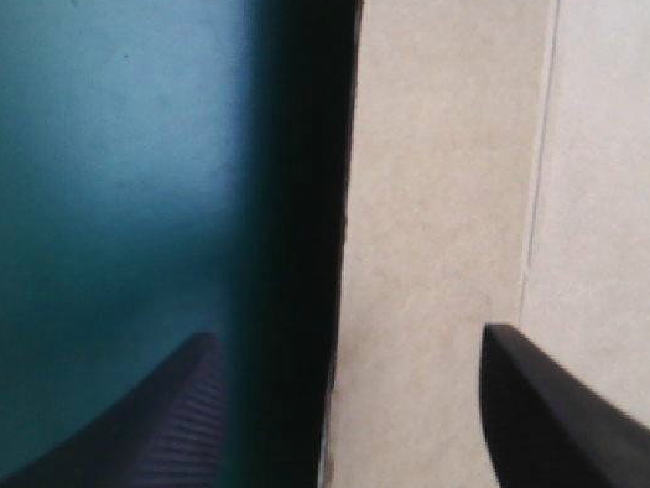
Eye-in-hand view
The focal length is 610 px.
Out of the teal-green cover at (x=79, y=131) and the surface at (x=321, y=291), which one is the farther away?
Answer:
the surface at (x=321, y=291)
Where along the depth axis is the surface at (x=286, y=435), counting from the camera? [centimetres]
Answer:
18.6 centimetres
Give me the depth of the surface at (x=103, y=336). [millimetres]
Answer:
158 millimetres
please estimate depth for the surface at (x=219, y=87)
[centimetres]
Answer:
15.9 centimetres
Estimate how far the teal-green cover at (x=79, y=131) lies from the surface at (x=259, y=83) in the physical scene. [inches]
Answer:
1.8 inches
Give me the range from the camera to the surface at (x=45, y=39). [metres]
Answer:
0.141 metres
